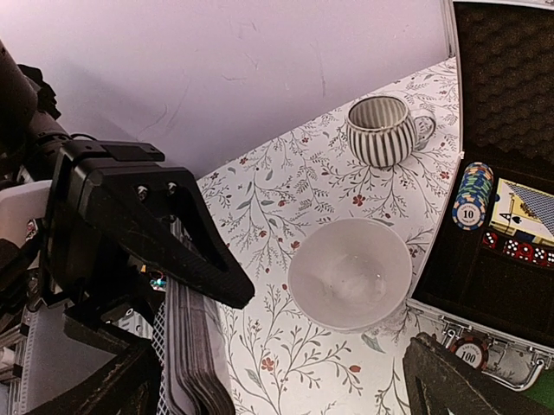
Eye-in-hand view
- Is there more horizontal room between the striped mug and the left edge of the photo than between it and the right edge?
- yes
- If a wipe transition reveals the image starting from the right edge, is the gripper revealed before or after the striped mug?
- after
